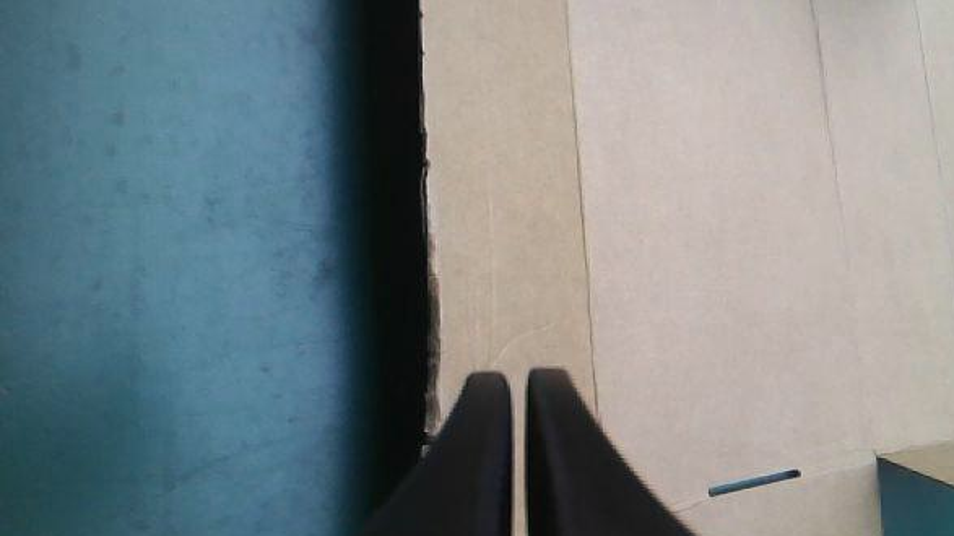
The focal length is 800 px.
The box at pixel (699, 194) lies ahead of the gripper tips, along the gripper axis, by 262 millimeters.
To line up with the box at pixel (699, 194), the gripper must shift right.
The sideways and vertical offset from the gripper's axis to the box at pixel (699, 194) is 90 millimeters to the right and 54 millimeters down.
